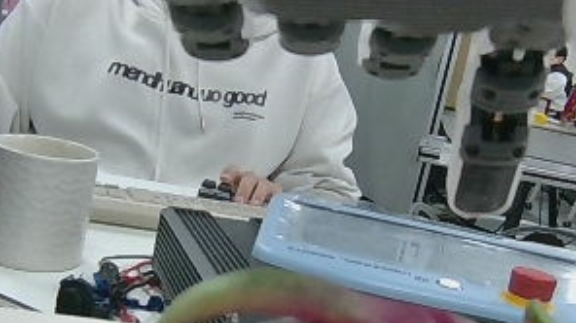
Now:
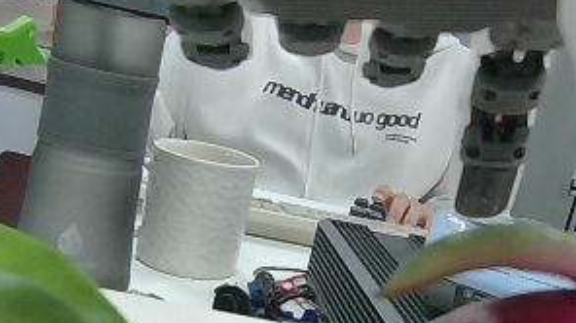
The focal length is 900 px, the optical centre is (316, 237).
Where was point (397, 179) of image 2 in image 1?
[246, 157]
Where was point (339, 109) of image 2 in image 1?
[186, 88]
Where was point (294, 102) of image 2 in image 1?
[140, 82]
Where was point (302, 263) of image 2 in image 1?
[148, 249]
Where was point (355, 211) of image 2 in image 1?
[202, 193]
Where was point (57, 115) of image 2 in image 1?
out of view
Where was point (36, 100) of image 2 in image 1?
out of view
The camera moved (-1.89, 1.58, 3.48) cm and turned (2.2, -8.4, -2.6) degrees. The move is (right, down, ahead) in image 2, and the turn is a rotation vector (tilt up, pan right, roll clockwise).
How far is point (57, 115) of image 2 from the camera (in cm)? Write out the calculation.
Match in image 1: out of view, so can't triangulate
Depth ~ 56.3 cm
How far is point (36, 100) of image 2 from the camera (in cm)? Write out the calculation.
Match in image 1: out of view, so can't triangulate
Depth ~ 61.0 cm
